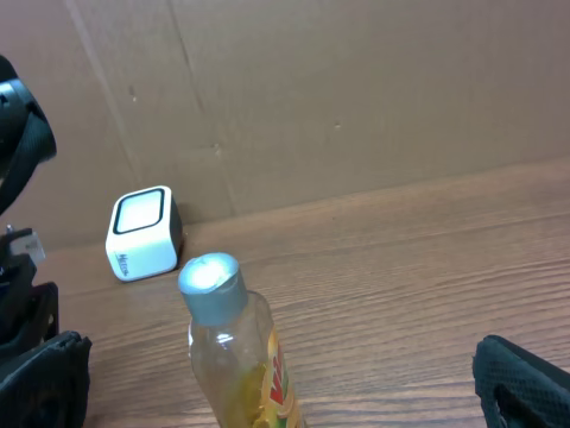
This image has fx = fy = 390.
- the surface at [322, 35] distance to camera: 53 centimetres
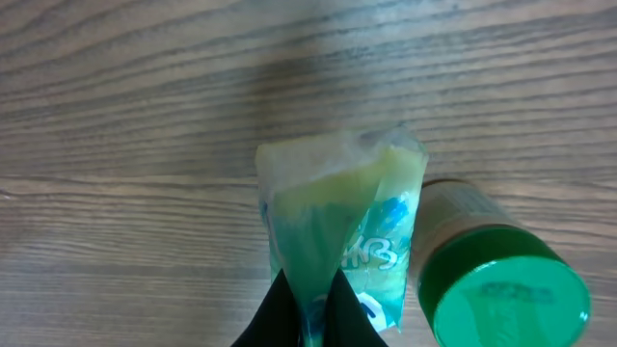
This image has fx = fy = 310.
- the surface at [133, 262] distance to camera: 23 centimetres
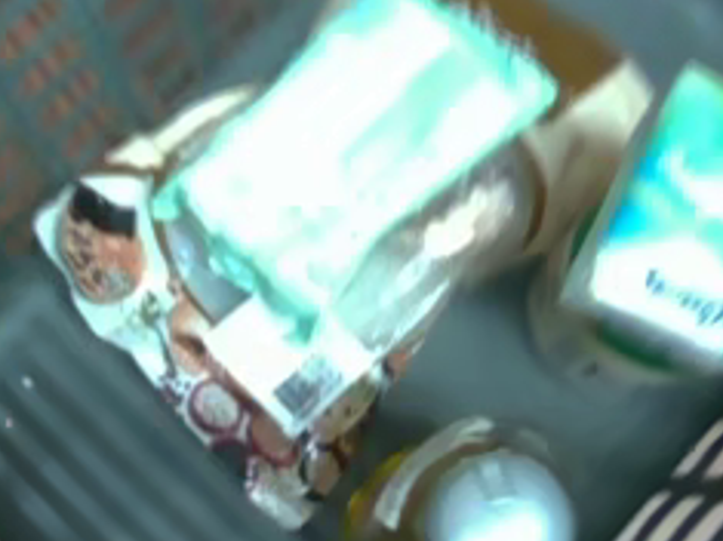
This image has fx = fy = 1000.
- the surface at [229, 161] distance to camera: 35 centimetres
